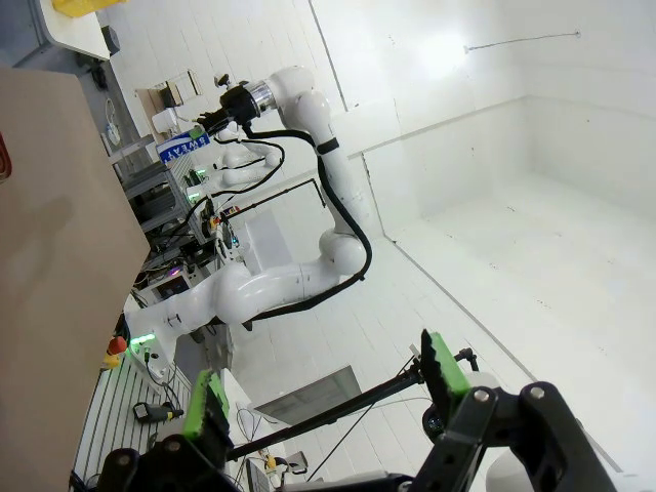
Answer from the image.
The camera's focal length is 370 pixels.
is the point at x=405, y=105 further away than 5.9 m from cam No
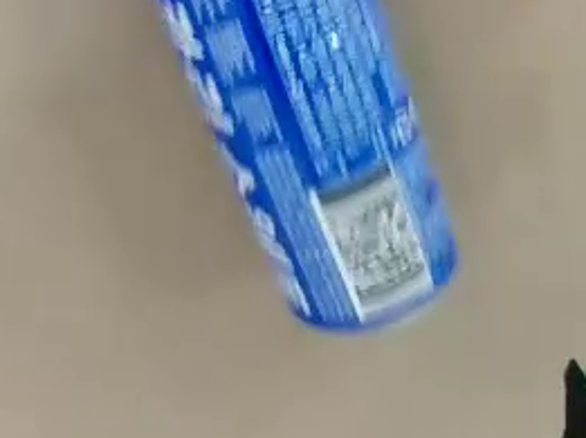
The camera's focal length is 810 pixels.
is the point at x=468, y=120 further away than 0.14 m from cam Yes
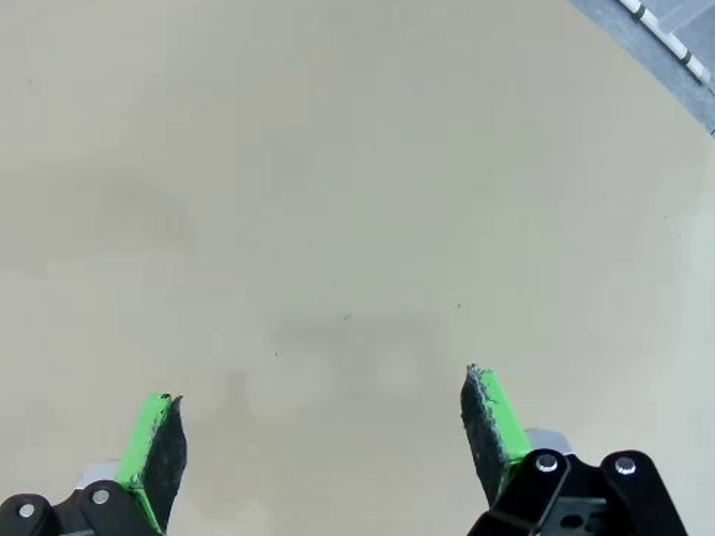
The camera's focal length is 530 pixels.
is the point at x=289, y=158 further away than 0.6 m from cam No
